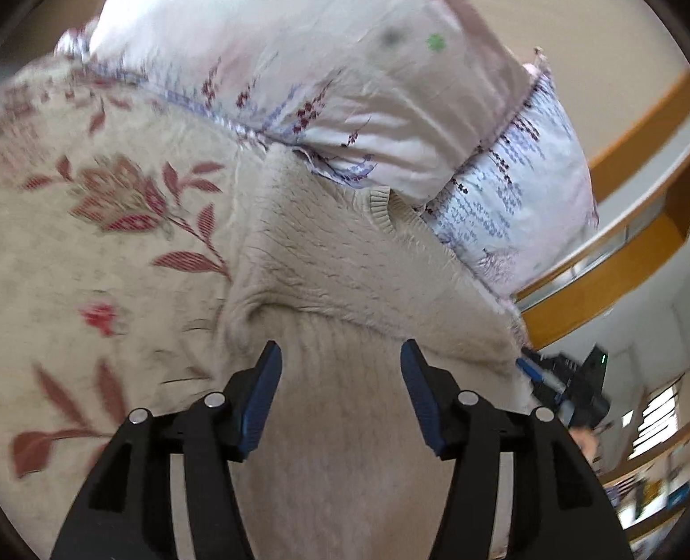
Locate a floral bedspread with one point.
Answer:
[77, 239]

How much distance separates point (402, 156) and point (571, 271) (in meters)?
1.826

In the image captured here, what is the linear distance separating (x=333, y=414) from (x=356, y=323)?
75 millimetres

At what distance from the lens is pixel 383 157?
11.27 inches

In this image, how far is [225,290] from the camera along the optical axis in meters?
0.154

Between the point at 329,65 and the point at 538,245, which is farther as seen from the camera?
the point at 538,245

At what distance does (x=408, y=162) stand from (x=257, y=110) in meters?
0.181

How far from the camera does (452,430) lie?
66 mm

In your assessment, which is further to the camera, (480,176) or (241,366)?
(480,176)

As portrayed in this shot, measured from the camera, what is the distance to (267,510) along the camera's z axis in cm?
9.0

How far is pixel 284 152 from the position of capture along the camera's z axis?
247 mm

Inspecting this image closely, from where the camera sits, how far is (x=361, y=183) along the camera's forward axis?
1.025 ft

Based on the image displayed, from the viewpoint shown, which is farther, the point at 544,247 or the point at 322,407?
the point at 544,247

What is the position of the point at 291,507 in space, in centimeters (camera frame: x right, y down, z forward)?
(-2.6, 11.2, 9.8)

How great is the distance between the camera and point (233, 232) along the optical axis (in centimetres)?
18.2

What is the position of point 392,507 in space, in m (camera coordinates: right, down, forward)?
(0.032, 0.150, 0.131)

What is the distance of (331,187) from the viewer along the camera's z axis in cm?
28.8

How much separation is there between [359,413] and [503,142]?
0.439 metres
